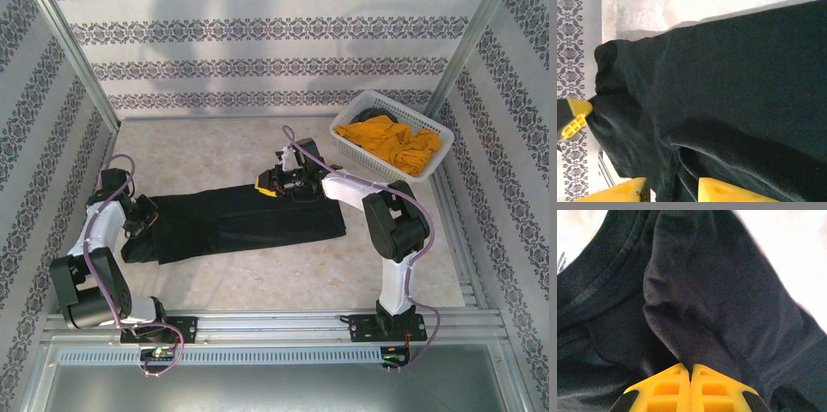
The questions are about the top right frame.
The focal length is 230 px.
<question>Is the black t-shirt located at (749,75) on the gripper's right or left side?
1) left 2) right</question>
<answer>2</answer>
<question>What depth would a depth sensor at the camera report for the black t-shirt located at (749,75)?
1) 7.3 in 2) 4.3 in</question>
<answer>1</answer>
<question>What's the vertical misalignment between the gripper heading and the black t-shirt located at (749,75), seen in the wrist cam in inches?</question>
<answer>up by 0.4 in</answer>
